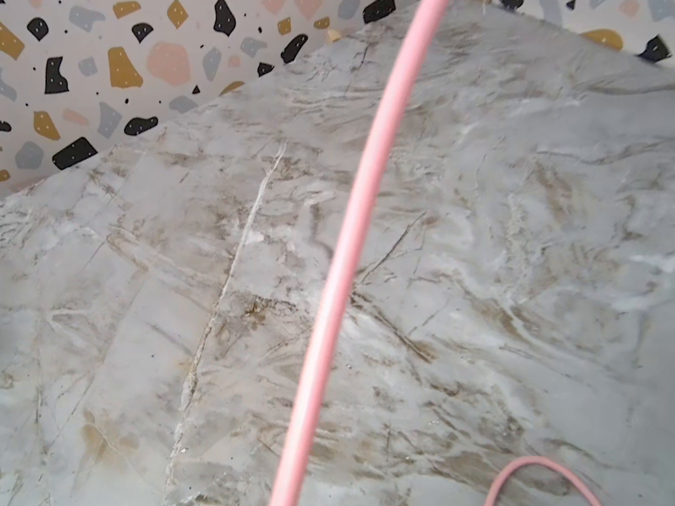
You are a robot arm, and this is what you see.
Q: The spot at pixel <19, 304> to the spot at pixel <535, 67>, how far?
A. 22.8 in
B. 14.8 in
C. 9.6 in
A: A
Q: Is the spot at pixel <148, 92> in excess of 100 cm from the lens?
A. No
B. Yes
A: A
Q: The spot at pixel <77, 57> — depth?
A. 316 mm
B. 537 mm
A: B
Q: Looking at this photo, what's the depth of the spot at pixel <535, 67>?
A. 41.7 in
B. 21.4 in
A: B
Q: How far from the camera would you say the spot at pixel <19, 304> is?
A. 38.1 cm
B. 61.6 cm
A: A
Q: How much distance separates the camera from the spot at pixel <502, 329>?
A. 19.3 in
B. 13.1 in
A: B
